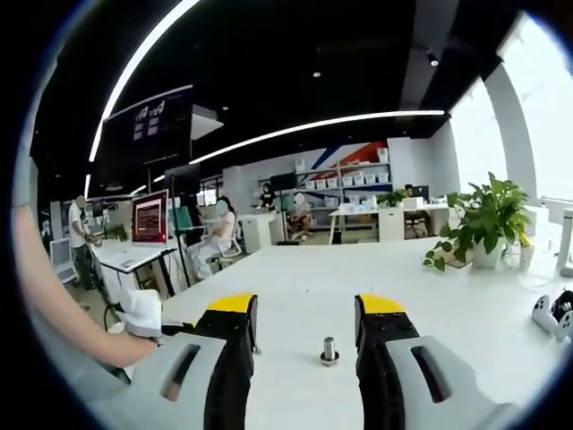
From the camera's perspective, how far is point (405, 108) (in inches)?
147.32

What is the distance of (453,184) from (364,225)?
8.533 ft

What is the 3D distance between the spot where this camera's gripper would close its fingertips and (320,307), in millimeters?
435

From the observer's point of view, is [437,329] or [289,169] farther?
[289,169]

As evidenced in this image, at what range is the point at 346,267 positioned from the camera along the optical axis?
782mm

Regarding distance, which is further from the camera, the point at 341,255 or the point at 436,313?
the point at 341,255

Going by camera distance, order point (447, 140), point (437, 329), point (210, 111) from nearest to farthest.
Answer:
point (437, 329)
point (210, 111)
point (447, 140)

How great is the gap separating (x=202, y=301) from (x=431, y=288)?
76.5 centimetres

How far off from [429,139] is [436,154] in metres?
0.63

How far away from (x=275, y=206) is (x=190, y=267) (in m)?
3.27

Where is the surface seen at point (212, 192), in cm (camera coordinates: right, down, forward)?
(-284.9, -67.2, 568.2)

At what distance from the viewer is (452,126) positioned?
310.3 cm

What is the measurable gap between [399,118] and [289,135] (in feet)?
10.95

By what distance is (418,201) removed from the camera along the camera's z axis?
3.10 metres

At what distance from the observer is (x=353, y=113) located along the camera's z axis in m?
4.10

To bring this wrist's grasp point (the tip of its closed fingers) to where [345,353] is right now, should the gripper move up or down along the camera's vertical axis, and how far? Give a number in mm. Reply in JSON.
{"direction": "down", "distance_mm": 232}

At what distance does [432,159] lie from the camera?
4.42 metres

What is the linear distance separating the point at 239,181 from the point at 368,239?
444.6cm

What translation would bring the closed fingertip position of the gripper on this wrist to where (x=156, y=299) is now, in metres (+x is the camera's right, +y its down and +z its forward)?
(-0.253, 0.090, 0.096)

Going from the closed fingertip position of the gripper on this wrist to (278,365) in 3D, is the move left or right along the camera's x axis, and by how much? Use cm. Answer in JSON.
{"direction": "left", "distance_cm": 5.4}

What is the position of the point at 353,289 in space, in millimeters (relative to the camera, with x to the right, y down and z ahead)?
(176, 256, 578)

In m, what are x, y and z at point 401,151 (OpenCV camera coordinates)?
(2.951, -1.777, 4.764)

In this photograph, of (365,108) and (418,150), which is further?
(418,150)

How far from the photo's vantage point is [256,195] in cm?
592.7

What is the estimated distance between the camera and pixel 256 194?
19.448ft

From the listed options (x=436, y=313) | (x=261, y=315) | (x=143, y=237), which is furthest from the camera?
(x=143, y=237)

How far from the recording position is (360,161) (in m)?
5.22
